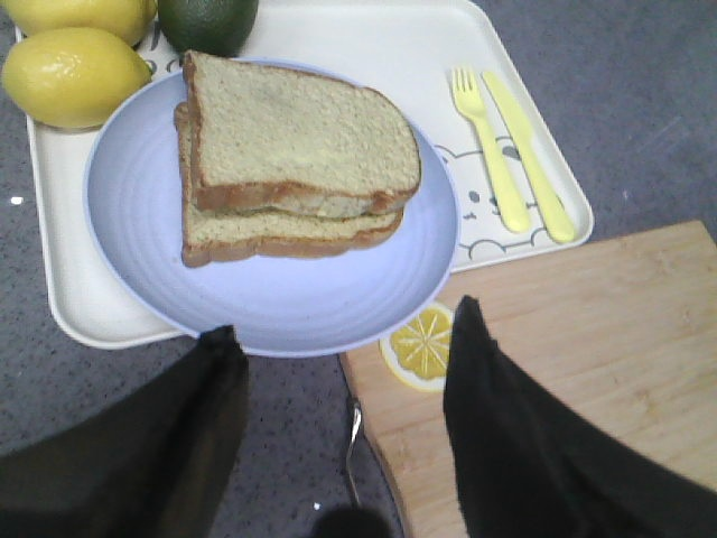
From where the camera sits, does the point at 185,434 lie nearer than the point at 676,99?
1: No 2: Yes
2
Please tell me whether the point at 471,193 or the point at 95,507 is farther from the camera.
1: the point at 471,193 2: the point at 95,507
1
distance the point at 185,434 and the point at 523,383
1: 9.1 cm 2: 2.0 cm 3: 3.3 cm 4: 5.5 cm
4
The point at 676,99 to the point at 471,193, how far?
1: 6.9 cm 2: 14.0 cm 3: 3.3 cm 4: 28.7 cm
4
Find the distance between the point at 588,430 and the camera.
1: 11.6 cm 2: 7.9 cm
2
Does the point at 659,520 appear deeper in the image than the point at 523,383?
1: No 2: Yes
1
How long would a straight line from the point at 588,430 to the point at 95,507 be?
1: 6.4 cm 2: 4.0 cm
1
